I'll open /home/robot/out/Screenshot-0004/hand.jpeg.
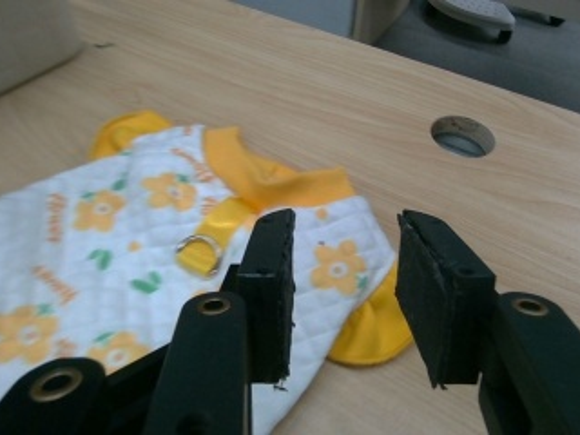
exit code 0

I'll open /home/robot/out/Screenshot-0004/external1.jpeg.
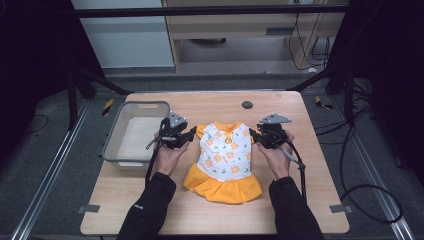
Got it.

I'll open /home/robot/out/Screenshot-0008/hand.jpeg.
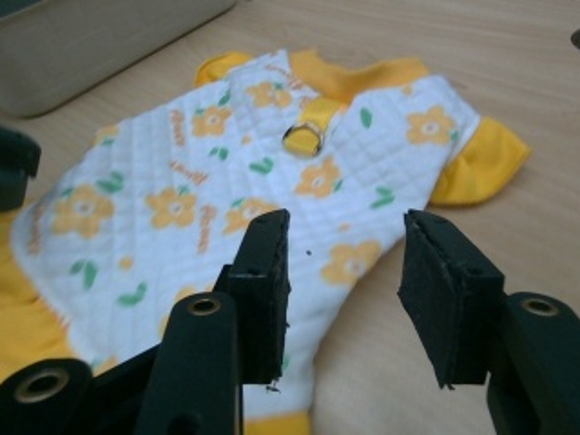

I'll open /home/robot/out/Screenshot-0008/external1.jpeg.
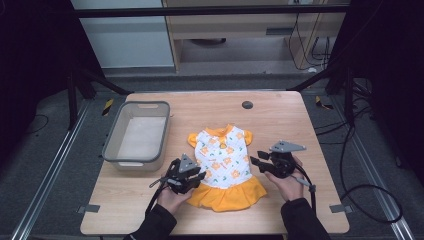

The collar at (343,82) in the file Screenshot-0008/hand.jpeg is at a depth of 9.8 inches.
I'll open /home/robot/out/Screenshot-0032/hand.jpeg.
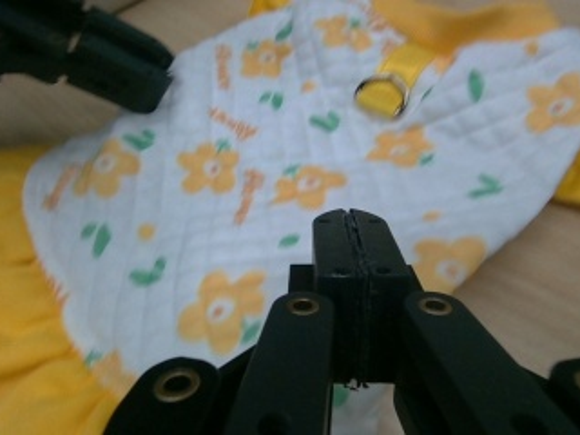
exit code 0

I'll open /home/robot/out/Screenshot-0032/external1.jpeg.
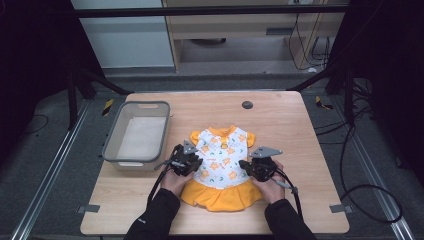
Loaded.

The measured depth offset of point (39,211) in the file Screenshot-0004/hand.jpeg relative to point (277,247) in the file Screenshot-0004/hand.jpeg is 5.5 inches.
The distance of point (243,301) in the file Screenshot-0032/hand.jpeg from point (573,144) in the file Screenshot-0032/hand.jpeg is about 5.4 inches.
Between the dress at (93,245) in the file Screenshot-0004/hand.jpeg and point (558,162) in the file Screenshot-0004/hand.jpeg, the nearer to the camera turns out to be the dress at (93,245) in the file Screenshot-0004/hand.jpeg.
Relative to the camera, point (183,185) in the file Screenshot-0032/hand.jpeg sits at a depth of 6.8 inches.
